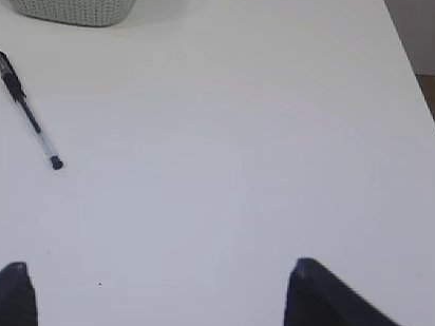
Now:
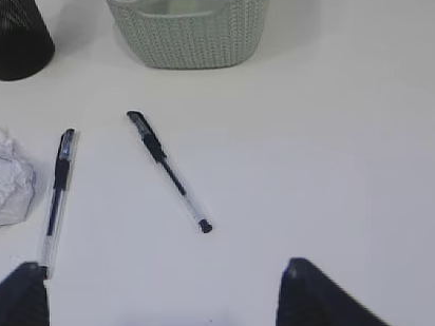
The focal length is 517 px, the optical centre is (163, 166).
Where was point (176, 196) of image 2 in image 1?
[30, 133]
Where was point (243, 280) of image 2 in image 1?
[86, 213]
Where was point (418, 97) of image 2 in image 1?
[261, 77]
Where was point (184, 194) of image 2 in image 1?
[38, 132]
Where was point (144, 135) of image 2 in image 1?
[4, 74]
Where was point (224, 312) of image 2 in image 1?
[63, 240]
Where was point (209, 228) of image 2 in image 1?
[60, 165]
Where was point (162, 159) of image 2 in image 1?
[20, 98]
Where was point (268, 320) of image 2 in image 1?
[105, 248]
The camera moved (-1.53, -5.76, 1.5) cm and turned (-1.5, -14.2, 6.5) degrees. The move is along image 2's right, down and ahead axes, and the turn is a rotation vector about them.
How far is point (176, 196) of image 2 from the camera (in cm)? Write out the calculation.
Same point in image 1: (30, 133)
Lens distortion: small
Without the rotation = (30, 133) rotated by (1.5, 14.2, -6.5) degrees = (157, 128)
Disparity in y = 128 - 196 = -68 px
Pixels from centre = 128 - 166 = -38 px
Depth = (focal length * move down - pixels from centre * move ahead) / disparity = (517 * (-5.76) - (-38) * 1.5) / (-68) = (-2977.92 - (-57)) / (-68) = -2920.92 / (-68) = 43.0 cm
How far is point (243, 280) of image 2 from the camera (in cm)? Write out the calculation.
Same point in image 1: (86, 213)
Lens distortion: small
Without the rotation = (86, 213) rotated by (1.5, 14.2, -6.5) degrees = (220, 200)
Disparity in y = 200 - 280 = -80 px
Pixels from centre = 200 - 166 = 34 px
Depth = (focal length * move down - pixels from centre * move ahead) / disparity = (517 * (-5.76) - 34 * 1.5) / (-80) = (-2977.92 - 51) / (-80) = -3028.92 / (-80) = 37.9 cm
